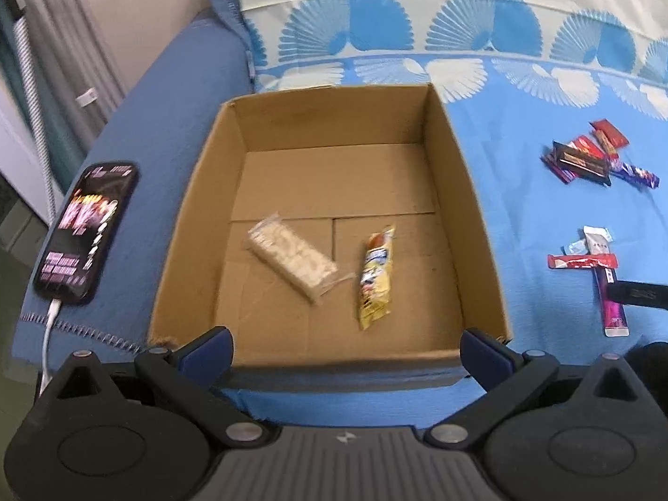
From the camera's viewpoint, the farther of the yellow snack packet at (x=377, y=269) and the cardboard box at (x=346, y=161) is the cardboard box.
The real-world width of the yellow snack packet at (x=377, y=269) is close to 3.0 cm.
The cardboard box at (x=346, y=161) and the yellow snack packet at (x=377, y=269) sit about 19.3 cm from each other.
